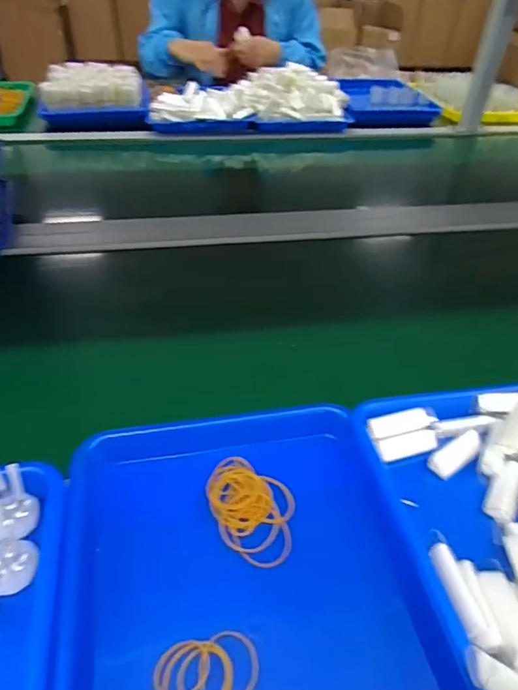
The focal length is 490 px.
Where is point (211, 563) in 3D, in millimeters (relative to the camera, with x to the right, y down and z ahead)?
(-35, 163, 363)

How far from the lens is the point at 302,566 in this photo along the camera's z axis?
0.365 meters

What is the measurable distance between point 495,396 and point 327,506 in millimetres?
213

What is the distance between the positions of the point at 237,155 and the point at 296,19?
482 mm

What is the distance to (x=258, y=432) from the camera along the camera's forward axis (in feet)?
1.453

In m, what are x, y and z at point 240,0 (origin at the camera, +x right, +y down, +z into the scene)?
(-0.050, -0.919, 1.304)

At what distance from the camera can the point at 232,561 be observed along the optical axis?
1.195 ft

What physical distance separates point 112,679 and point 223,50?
4.703 ft

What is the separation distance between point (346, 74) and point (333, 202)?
60.4 centimetres

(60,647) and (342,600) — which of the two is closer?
(60,647)

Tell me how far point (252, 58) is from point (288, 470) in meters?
1.281

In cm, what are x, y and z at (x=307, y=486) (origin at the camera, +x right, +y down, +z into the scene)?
(4.0, 11.8, 40.5)

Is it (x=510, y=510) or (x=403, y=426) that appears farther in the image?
(x=403, y=426)

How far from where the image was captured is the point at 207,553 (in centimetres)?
36.7

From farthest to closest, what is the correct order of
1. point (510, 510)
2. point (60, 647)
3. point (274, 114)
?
1. point (274, 114)
2. point (510, 510)
3. point (60, 647)

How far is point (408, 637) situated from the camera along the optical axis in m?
0.325

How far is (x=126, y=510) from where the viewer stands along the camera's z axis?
0.380 m

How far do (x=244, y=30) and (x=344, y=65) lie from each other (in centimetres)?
70.3

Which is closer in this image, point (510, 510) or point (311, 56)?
point (510, 510)

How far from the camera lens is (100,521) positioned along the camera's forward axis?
1.206 ft

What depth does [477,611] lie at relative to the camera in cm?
32.0

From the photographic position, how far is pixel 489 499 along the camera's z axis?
399mm

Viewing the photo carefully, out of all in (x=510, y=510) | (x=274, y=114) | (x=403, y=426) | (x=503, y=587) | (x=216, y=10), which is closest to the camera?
(x=503, y=587)
